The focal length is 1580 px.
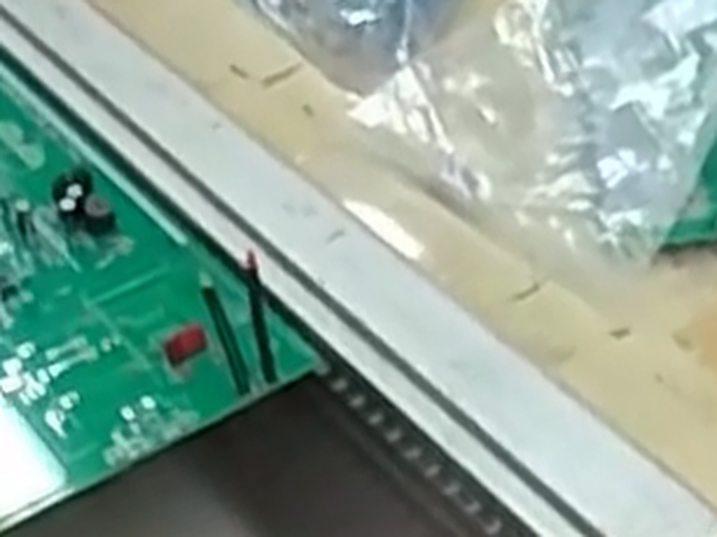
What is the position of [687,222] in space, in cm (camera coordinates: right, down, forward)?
(11.8, -1.7, 58.4)

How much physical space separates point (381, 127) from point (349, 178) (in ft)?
0.083

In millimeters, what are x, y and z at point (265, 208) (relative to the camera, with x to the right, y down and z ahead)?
(-35, -22, 597)

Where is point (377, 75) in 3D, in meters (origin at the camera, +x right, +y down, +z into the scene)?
(0.008, -0.081, 0.668)

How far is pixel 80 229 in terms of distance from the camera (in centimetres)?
59.8

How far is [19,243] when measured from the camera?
0.593m

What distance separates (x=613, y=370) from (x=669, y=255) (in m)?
0.053

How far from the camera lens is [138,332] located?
557mm

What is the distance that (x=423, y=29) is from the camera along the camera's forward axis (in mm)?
675

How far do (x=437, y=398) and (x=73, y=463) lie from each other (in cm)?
11.9

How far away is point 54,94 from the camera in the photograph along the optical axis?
0.675 metres

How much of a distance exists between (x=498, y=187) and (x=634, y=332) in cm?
7.8

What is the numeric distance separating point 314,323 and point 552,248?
0.101m

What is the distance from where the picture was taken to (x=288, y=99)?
2.234ft

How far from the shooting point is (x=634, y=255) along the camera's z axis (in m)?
0.581

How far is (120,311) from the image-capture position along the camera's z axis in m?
0.568

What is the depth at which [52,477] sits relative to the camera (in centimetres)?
50.6

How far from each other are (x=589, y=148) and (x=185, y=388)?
0.626 ft
